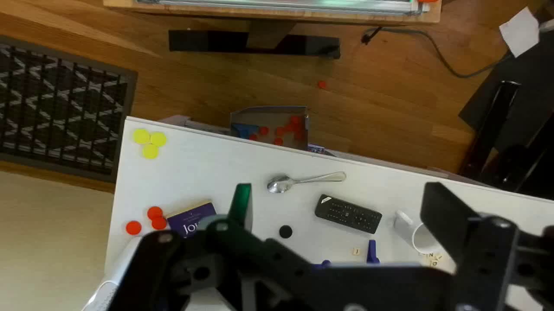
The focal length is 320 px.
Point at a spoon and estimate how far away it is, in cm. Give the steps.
Position in the image: (281, 184)
Opposite edges: (267, 186), (346, 177)
Apparent span = √((346 - 267)² + (186 - 177)²) = 80 px
True span ≈ 18.8 cm
Depth = focal length · true span / apparent span = 320 · 18.8 / 80 = 75.2 cm
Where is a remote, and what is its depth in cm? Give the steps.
Position in the image: (348, 215)
Opposite edges: (317, 204), (377, 224)
Apparent span = √((377 - 317)² + (224 - 204)²) = 63 px
True span ≈ 15.6 cm
Depth = focal length · true span / apparent span = 320 · 15.6 / 63 = 79.2 cm
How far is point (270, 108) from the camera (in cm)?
120.8
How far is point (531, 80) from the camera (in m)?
1.47
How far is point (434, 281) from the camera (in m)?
0.09
